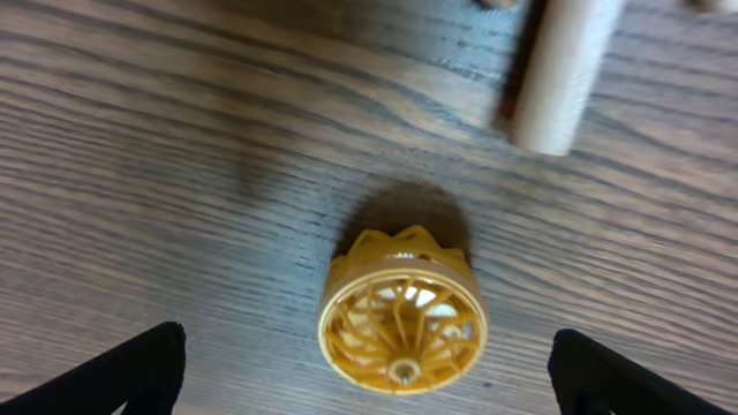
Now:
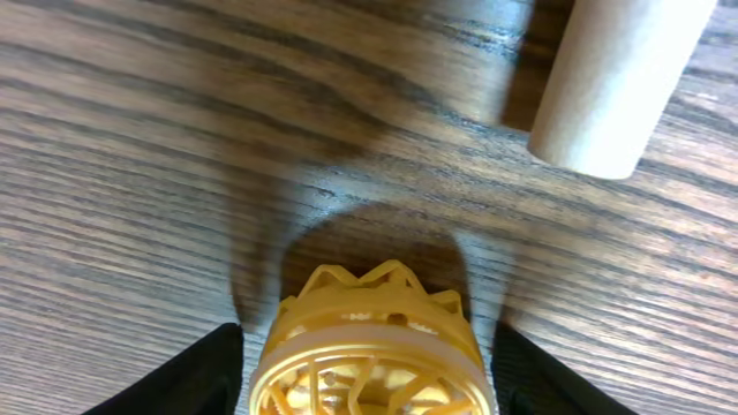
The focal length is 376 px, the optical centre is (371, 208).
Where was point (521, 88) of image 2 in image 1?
[502, 105]
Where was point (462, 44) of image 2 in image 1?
[466, 78]
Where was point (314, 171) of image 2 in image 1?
[366, 160]
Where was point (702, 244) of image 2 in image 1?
[626, 211]
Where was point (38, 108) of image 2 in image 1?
[179, 116]
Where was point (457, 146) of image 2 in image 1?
[462, 143]
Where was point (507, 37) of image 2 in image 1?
[492, 74]
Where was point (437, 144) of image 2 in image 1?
[449, 142]
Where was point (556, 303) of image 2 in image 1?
[531, 259]
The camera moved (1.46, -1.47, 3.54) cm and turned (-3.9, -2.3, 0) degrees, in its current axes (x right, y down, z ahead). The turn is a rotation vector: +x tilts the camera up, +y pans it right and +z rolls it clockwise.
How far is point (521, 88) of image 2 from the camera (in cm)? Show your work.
Match in image 1: (502, 105)
Lens distortion: small
Corrected for the turn = (502, 105) rotated by (3.9, 2.3, 0) degrees = (522, 75)
Shift in y = 75 - 88 = -13 px
Pixels from centre = 75 - 208 = -133 px
Depth = (focal length × move down - pixels from centre × move ahead) / shift = (376 × (-1.47) - (-133) × 3.54) / (-13) = (-552.72 - (-470.82)) / (-13) = -81.9 / (-13) = 6.3 cm
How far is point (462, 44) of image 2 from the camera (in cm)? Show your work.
Match in image 1: (466, 78)
Lens distortion: small
Corrected for the turn = (466, 78) rotated by (3.9, 2.3, 0) degrees = (485, 47)
Shift in x = 485 - 462 = 23 px
Pixels from centre = 485 - 371 = 114 px
Depth = (focal length × move right - pixels from centre × move ahead) / shift = (376 × 1.46 - 114 × 3.54) / 23 = (548.96 - 403.56) / 23 = 145.4 / 23 = 6.3 cm
